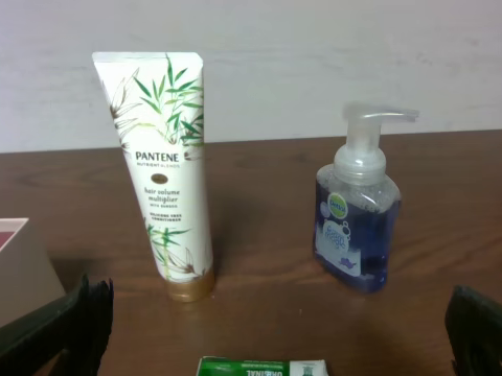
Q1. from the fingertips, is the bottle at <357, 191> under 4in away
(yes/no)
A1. No.

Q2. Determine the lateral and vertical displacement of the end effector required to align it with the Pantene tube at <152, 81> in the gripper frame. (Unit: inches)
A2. Left 3.3in; up 1.6in.

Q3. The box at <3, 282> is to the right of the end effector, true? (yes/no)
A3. No.

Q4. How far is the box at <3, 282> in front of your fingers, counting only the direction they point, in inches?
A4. Approximately 4.5in.

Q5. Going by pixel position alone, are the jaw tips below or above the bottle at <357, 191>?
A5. Below.

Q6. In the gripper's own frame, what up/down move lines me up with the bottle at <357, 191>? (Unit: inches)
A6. Down 1.9in.

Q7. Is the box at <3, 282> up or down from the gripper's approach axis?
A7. Down.

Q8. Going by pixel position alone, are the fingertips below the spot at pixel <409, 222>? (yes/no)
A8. Yes.

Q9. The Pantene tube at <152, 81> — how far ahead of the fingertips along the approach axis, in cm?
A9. Approximately 16.1cm.

